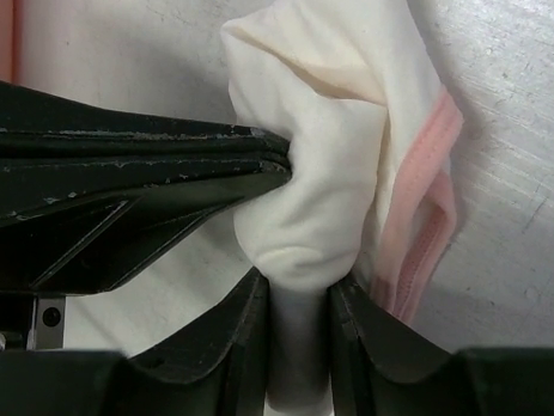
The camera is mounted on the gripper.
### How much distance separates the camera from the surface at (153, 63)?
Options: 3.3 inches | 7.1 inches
7.1 inches

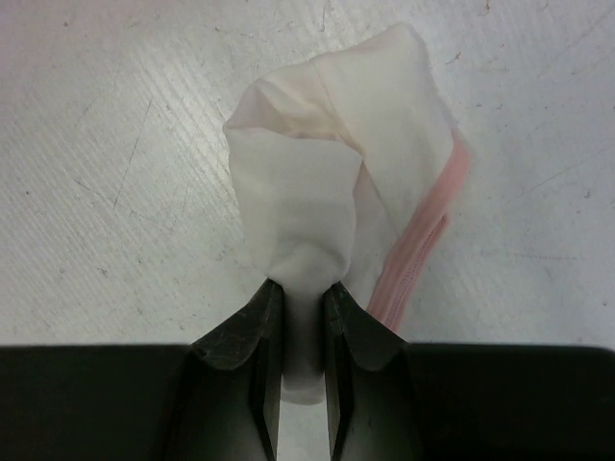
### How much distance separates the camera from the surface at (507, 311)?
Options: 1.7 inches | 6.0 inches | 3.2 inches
6.0 inches

